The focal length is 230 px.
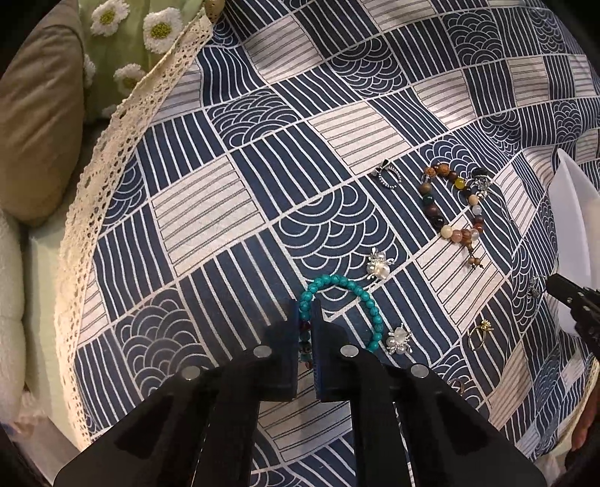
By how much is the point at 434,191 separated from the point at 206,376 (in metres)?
0.207

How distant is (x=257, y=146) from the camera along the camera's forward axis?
17.7 cm

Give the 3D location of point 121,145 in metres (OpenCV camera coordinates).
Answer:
(-0.154, -0.090, 0.141)

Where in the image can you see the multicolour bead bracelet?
[450, 202]

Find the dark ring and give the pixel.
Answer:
(388, 176)

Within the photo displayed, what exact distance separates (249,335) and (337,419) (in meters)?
0.081

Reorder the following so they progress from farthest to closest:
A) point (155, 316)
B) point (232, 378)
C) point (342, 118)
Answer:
point (342, 118)
point (155, 316)
point (232, 378)

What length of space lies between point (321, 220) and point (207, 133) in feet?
0.439

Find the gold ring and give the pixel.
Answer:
(479, 331)

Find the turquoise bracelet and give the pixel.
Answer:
(347, 295)

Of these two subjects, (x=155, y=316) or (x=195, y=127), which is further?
(x=195, y=127)

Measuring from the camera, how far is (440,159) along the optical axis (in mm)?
184

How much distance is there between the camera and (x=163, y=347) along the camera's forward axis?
5.06 inches

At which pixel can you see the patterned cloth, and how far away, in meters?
(209, 210), 0.158 meters

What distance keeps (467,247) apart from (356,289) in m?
0.104

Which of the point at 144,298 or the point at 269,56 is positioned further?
the point at 269,56

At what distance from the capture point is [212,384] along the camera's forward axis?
0.068 meters

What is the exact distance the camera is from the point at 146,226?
153 mm

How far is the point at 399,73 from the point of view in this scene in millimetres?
194

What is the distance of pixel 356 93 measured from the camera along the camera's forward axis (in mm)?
204

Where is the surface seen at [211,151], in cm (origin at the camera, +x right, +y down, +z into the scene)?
(-7.4, -8.3, 17.4)

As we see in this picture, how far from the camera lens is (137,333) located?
130mm
